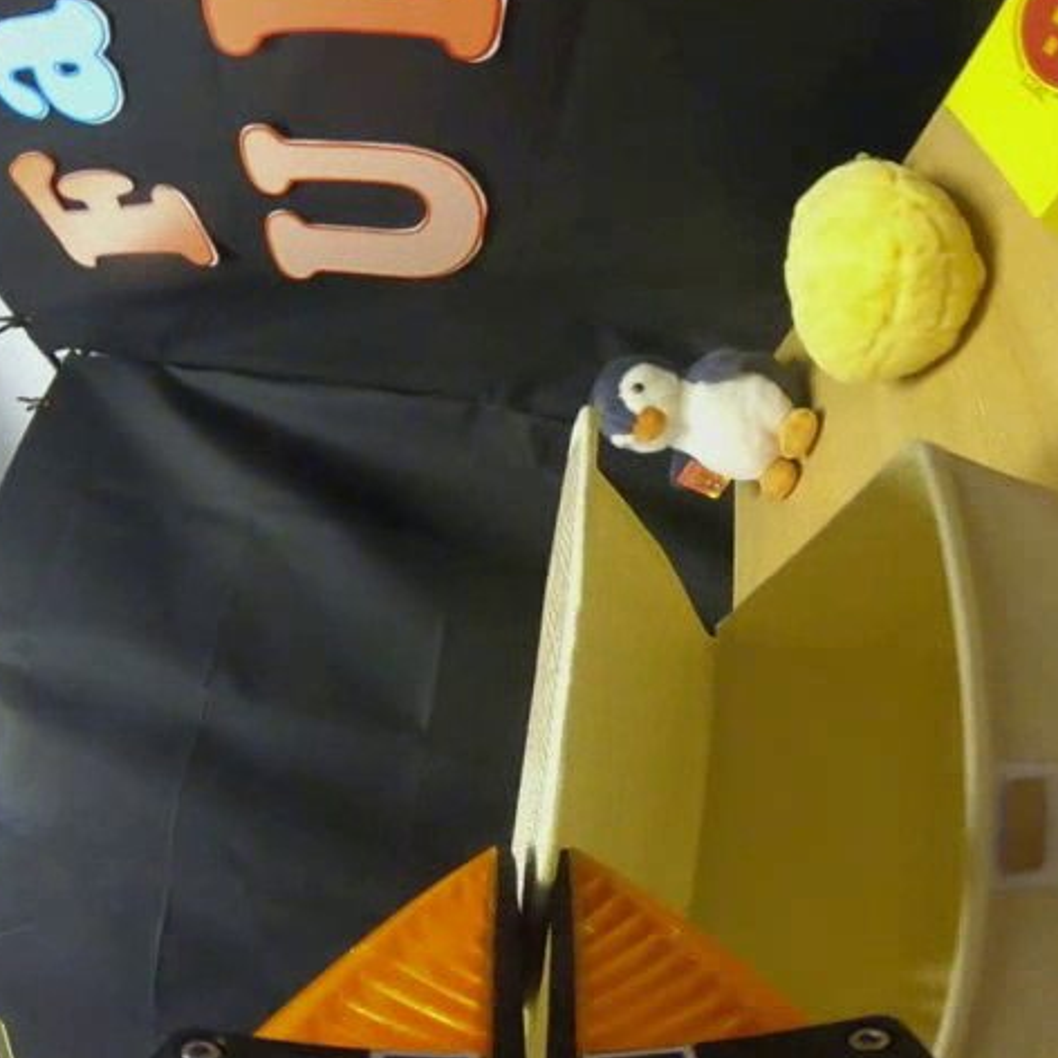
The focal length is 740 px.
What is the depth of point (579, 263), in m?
0.858
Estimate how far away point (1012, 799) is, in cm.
13.4
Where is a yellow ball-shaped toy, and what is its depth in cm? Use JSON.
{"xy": [877, 245], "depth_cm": 38.6}
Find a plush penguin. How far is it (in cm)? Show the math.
Position in the image: (718, 413)
Edges: (598, 411), (817, 428)
Size in the image = √((817 - 598)² + (428 - 411)²) = 220 px
Physical size ≈ 20.8 cm
Distance = focal length × physical size / size in the image = 740 × 20.8 / 220 = 70.0 cm
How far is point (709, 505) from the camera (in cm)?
114.3
